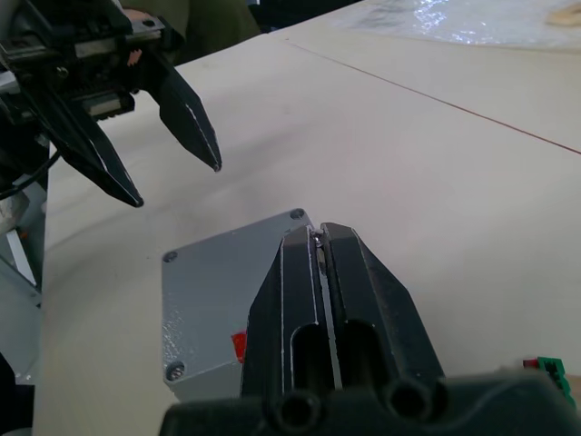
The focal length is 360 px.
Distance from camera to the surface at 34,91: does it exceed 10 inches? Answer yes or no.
No

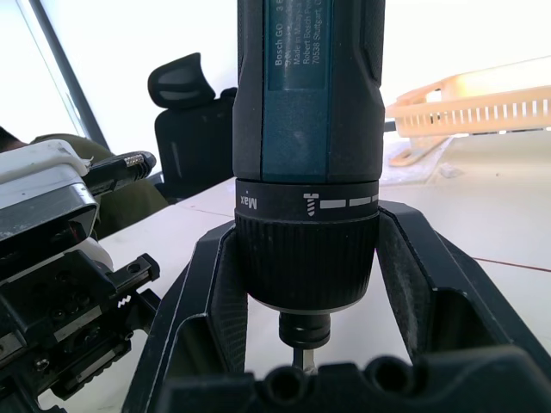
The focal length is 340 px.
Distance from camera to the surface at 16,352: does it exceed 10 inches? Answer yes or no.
No

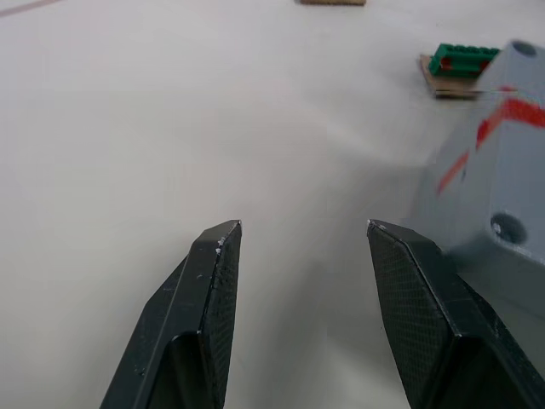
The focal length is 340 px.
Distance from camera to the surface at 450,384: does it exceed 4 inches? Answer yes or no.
No

